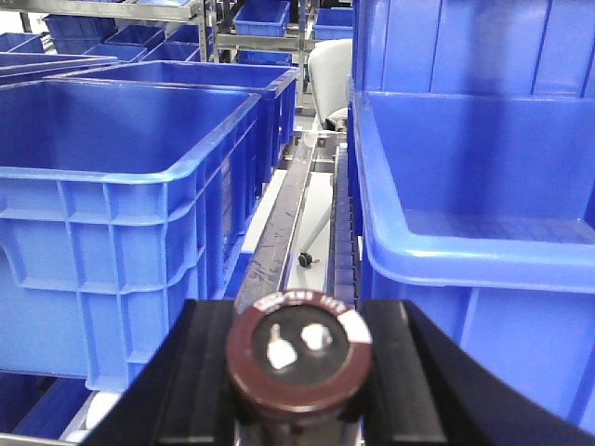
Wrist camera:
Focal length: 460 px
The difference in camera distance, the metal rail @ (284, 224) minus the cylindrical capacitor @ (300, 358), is 46.4 cm.
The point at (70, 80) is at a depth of 61.0 cm.
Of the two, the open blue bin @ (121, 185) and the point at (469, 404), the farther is the open blue bin @ (121, 185).
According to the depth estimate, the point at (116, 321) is 29.6 cm from the camera.
